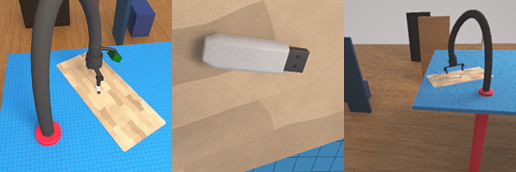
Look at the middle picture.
1. Guess how far the plug at [253, 54] is from the lens. In centimetres, please.
About 13.6 centimetres.
2. Compute the depth of point [204, 35] in camera coordinates. In centimetres, please.
About 13.4 centimetres.
3. Tell me whether point [304, 38] is closer to the camera than point [340, 128]. Answer yes or no.
Yes.
